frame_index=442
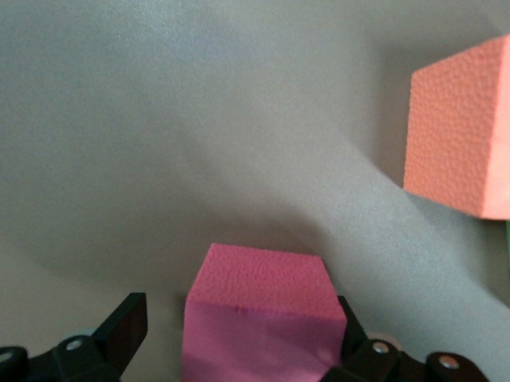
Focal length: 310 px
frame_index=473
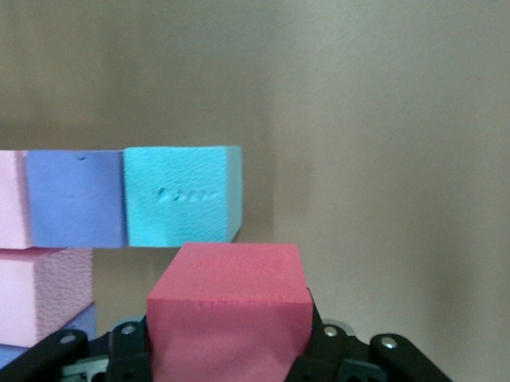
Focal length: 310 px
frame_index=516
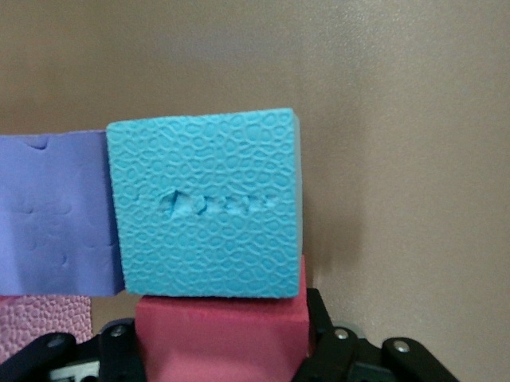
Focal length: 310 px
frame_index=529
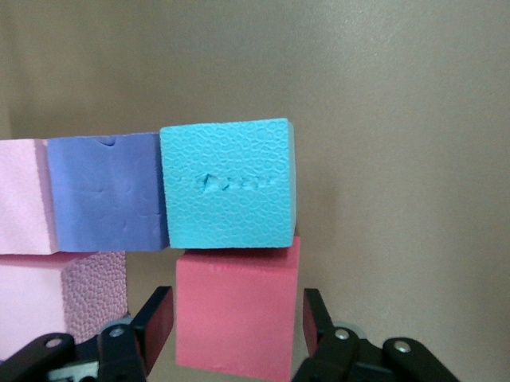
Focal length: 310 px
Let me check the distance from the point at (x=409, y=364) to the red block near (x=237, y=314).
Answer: 7.5 cm
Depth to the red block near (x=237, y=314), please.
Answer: 14.3 cm
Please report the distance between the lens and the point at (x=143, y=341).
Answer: 11.7 cm
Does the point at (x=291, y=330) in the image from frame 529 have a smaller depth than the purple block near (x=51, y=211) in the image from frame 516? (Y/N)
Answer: N
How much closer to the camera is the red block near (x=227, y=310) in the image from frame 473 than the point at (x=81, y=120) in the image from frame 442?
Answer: 4.9 cm
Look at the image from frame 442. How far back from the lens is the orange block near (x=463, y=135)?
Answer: 11.2 cm
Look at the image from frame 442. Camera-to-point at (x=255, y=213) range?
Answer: 16.5 cm
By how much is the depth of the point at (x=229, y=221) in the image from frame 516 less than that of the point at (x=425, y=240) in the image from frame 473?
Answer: 13.1 cm
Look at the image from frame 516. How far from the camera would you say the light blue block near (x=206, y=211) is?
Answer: 9.6 cm
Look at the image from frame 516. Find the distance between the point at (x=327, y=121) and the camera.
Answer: 14.3 cm
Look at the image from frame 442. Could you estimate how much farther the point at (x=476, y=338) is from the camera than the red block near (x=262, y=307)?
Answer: 6.3 cm
